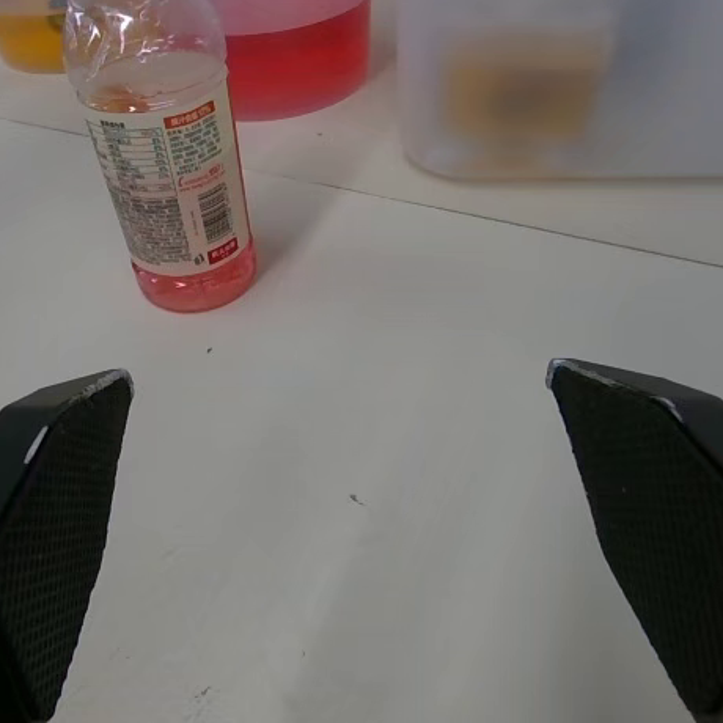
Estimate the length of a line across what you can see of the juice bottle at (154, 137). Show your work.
Real size ≈ 5.9 cm
Edge pixels: (93, 146), (235, 126)
Size in pixels = √((235 − 93)² + (146 − 126)²) = 143 px
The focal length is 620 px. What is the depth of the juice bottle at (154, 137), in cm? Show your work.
Depth = focal length × real size ÷ size in pixels = 620 × 5.9 ÷ 143 = 25.6 cm
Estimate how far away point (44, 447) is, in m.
0.069
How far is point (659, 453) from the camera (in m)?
0.073
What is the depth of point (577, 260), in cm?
30.7
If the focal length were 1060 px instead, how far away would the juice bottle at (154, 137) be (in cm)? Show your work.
Depth = focal length × real size ÷ size in pixels = 1060 × 5.9 ÷ 143 = 43.7 cm
